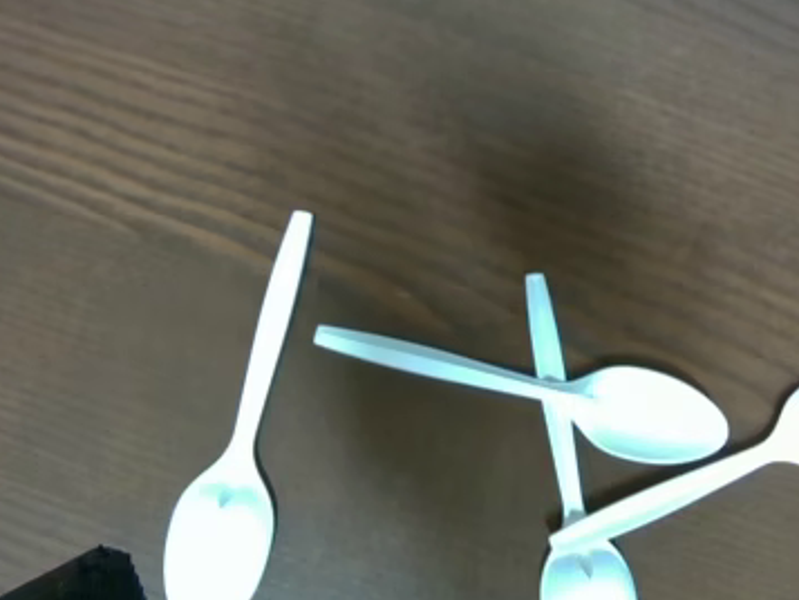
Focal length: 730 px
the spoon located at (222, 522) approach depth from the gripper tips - 5.4 inches
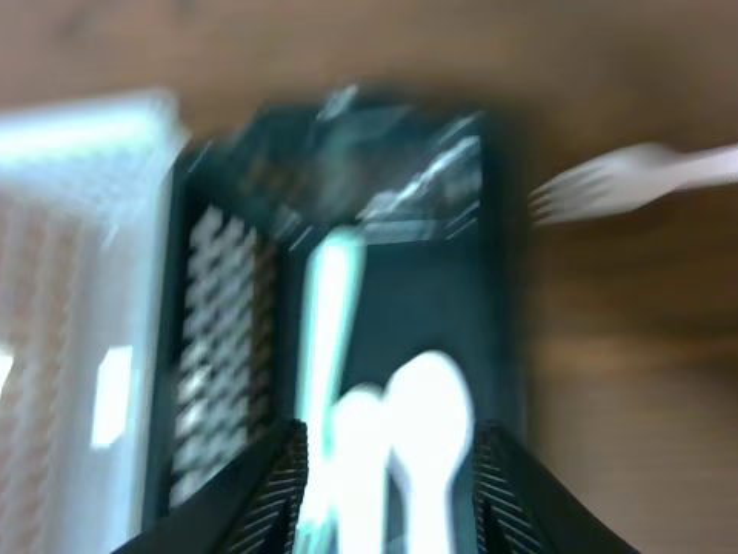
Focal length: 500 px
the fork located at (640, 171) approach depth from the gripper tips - 6.4 inches
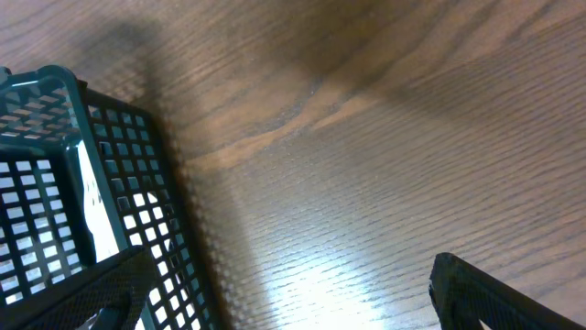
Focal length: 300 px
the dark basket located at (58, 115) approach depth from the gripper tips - 5.5 inches
